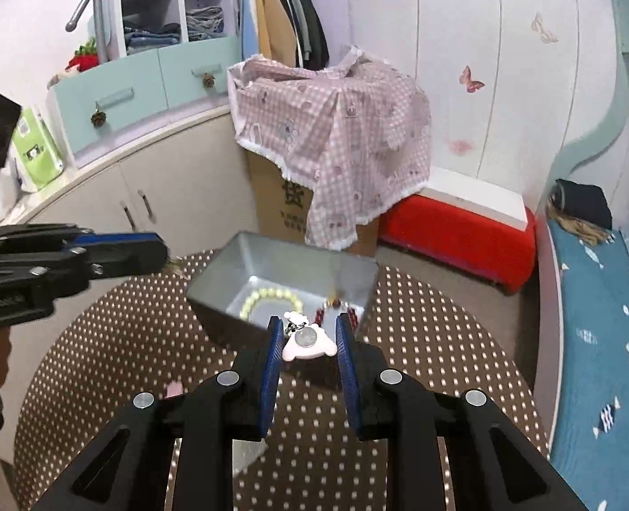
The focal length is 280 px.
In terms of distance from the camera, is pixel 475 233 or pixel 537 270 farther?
pixel 537 270

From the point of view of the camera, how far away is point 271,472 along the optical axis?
158 mm

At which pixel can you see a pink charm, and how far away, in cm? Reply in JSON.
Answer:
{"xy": [310, 345], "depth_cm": 11.8}

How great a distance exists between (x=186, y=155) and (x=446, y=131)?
1194mm

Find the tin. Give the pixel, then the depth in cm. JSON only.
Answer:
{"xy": [267, 256], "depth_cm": 27.9}

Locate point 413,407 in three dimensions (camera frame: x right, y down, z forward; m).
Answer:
(0.027, 0.041, 0.063)

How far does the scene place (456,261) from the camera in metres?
1.201

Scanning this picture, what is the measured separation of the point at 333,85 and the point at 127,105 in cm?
65.3

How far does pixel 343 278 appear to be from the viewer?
0.257 m

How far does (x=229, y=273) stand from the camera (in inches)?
10.54

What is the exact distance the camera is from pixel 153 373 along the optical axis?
8.70 inches

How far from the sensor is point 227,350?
0.244m

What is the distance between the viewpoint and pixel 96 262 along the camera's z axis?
3.82 inches

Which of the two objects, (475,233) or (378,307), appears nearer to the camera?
(378,307)

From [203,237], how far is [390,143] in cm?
78.7

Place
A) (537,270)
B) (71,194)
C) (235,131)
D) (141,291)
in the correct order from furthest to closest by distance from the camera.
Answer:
(537,270) → (235,131) → (71,194) → (141,291)

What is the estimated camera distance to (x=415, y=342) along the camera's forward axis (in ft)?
0.796

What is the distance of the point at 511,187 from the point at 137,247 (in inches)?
60.90

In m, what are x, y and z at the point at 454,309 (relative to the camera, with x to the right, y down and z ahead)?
(0.151, 0.057, 0.268)
